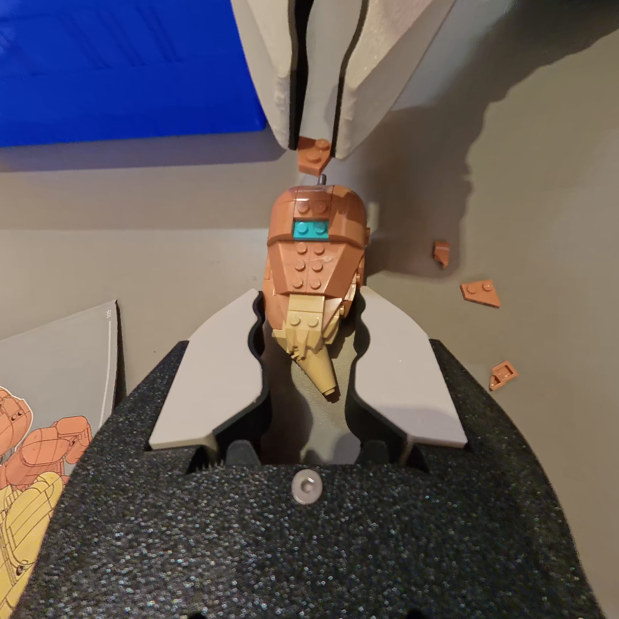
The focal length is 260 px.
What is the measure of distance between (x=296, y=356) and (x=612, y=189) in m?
0.207

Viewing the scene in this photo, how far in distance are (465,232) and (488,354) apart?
73mm

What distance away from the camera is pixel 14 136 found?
21.8cm

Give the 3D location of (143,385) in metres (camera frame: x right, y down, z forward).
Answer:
(-0.048, 0.022, 0.075)

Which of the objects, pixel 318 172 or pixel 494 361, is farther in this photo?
pixel 494 361

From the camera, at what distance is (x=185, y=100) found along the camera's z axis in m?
0.177

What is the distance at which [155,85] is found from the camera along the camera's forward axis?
0.551 ft

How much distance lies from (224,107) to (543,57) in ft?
0.755

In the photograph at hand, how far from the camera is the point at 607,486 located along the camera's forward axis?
0.113 m

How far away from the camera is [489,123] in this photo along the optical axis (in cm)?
17.5

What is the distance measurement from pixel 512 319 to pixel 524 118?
14.2 centimetres

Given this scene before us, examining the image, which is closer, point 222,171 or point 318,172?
point 318,172

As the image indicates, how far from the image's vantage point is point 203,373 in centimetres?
7.9

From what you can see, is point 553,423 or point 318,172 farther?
point 553,423

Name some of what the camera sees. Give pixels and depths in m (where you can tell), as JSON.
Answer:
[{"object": "grey table", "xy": [167, 251], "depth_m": 0.178}, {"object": "small grey pin", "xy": [323, 179]}, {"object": "teal plate", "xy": [310, 230], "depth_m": 0.120}, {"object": "blue bin", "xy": [117, 67], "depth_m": 0.157}, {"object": "brown lego model", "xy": [311, 268], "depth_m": 0.117}, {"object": "small brown wedge plate", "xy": [313, 157], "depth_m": 0.087}]

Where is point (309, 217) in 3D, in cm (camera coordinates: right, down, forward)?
(0.0, -4.2, 12.0)

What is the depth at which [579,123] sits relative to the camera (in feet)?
0.547

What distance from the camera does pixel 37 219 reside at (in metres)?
0.201
